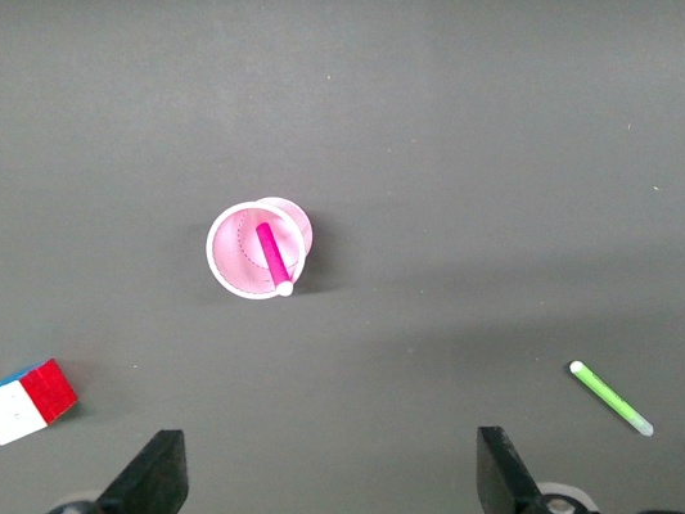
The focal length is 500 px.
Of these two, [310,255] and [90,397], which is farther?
[90,397]

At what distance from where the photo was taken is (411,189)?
0.537 meters

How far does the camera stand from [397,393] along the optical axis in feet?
1.917

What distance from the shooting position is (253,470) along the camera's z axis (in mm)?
614

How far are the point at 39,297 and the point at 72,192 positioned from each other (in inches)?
5.17

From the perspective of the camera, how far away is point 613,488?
0.595 metres

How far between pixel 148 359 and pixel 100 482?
0.603 ft

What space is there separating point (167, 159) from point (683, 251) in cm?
57.5

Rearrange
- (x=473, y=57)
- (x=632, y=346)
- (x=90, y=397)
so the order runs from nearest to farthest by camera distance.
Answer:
(x=473, y=57) → (x=632, y=346) → (x=90, y=397)

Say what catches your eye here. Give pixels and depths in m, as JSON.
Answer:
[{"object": "marker", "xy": [273, 255], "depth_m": 0.463}, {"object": "colour cube", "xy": [26, 400], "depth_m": 0.543}, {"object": "cup", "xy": [226, 264], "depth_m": 0.489}]

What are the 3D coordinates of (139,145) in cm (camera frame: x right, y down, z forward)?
(-21.5, -11.8, 54.2)

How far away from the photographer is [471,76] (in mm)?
511

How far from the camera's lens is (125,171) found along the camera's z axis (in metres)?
0.548

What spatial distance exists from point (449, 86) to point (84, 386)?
0.541 m

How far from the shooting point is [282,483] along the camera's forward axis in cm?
61.6

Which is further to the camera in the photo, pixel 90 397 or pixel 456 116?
pixel 90 397

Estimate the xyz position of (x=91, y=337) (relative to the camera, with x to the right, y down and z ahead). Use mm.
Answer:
(-292, 94, 588)

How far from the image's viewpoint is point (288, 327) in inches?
22.62
